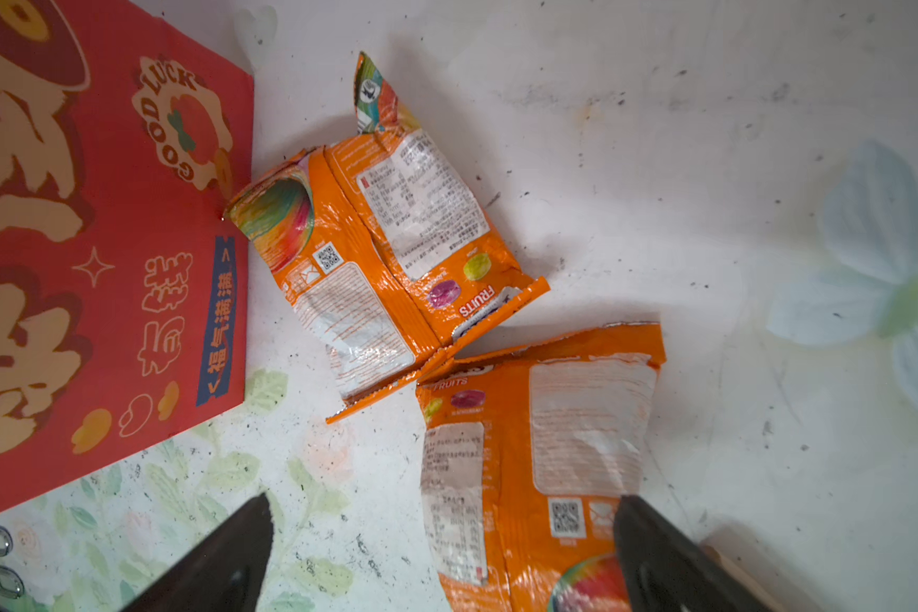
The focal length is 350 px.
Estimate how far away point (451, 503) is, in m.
0.146
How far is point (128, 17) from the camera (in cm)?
15.6
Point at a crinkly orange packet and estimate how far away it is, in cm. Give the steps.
Pixel: (370, 231)
Edge pixels: (287, 162), (446, 361)
Size in pixels = sqrt((446 - 287)**2 + (361 - 162)**2) = 255 px
Actual size ~ 13.1 cm
Depth = focal length * actual size / size in pixels = 350 * 13.1 / 255 = 18.0 cm
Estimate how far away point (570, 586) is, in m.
0.120
